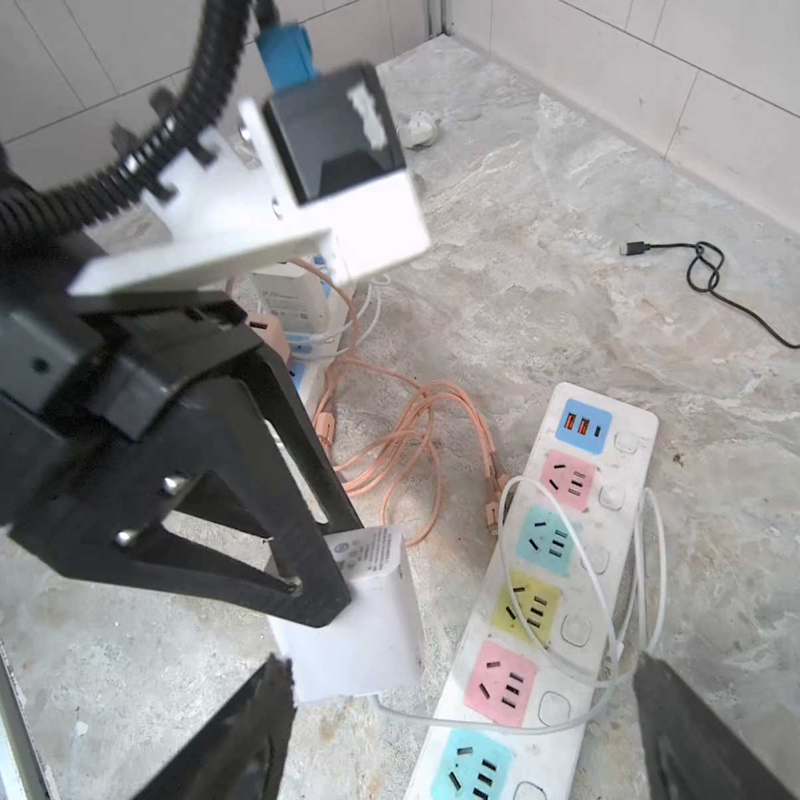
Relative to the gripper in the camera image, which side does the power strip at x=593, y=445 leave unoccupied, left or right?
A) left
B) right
A) left
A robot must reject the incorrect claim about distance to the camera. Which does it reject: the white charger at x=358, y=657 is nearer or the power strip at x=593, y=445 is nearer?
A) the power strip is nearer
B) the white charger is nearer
A) the power strip is nearer
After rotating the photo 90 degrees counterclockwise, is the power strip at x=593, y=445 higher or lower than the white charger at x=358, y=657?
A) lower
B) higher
B) higher
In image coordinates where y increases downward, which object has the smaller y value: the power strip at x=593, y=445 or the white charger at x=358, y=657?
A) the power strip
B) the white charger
A) the power strip
